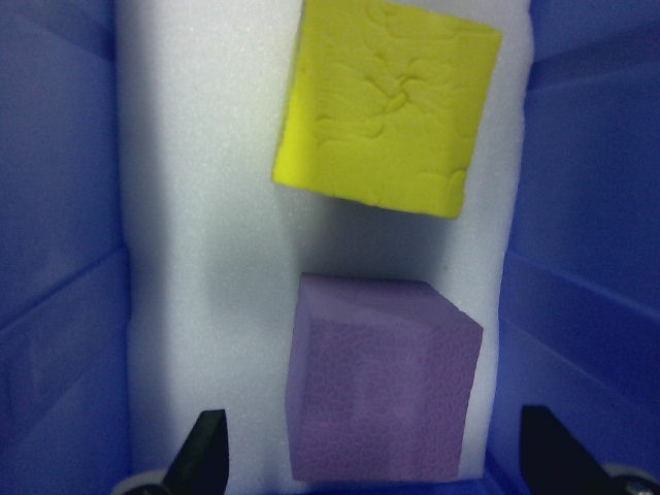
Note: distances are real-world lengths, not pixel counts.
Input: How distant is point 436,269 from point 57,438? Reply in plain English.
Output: Around 6.3 inches.
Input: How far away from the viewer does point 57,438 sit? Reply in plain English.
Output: Roughly 5.8 inches from the viewpoint.
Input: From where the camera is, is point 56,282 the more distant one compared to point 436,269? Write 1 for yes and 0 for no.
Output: 0
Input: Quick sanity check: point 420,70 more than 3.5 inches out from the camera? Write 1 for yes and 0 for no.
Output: 1
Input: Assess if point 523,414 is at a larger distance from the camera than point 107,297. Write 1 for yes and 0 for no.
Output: 0
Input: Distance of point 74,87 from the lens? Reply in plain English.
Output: 6.2 inches, roughly.
